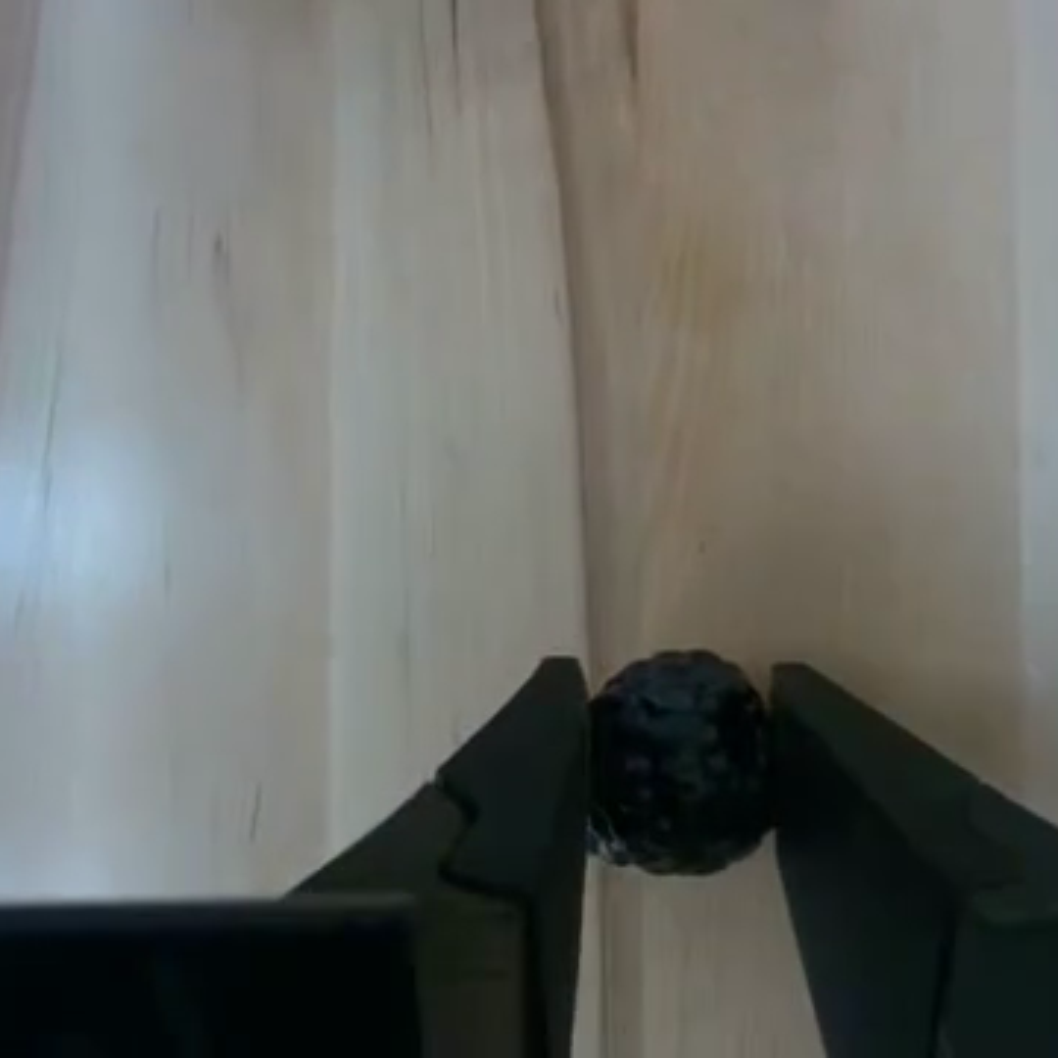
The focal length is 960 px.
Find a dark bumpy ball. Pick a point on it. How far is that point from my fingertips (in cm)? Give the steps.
Where the fingertips would meet: at (675, 705), depth ≈ 11.0 cm
Dark bumpy ball: at (674, 762), depth ≈ 10.1 cm
Ahead = object depth - fingertip depth = 10.1 - 11.0 = -0.9 cm
Right of the fingertips ≈ -0.1 cm
Down from the fingertips ≈ 0.5 cm
Straight-line distance = sqrt(ahead^2 + right^2 + down^2) = sqrt((-0.9)^2 + (-0.1)^2 + 0.5^2) = 1.0 cm
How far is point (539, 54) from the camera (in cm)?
12.5
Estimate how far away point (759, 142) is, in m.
0.117
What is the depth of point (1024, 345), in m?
0.109
